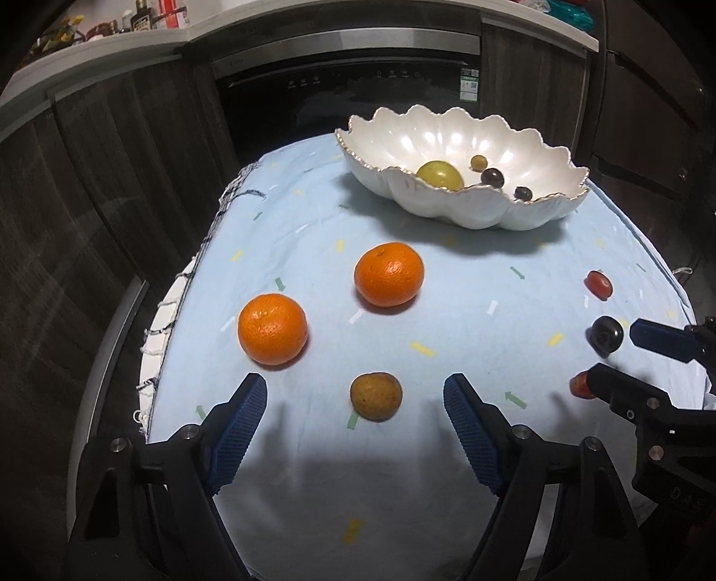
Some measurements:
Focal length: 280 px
Find the depth of the yellow-green fruit @ 439,174. Measure in m.
0.213 metres.
So how far away from us is the small brown fruit @ 376,395 in this picture, in m?
0.128 metres.
Does the white scalloped bowl @ 465,206 appear closer to the camera than the oven @ 349,85 in this picture?
Yes.
